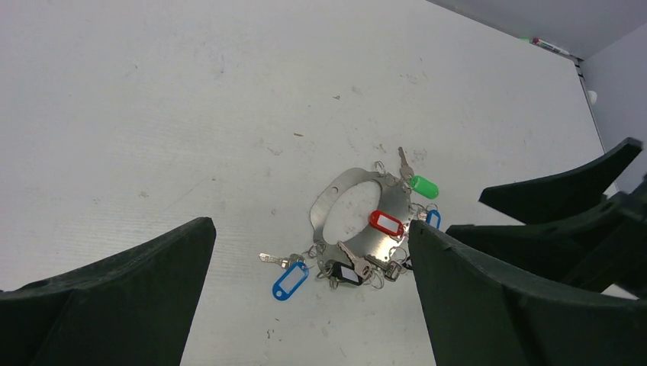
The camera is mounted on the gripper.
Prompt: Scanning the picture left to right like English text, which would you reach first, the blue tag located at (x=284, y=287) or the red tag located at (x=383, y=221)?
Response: The blue tag.

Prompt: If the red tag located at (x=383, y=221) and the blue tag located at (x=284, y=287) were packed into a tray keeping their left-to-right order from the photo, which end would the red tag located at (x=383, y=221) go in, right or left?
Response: Right.

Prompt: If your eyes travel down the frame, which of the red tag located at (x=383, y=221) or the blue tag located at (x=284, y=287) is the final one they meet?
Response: The blue tag.

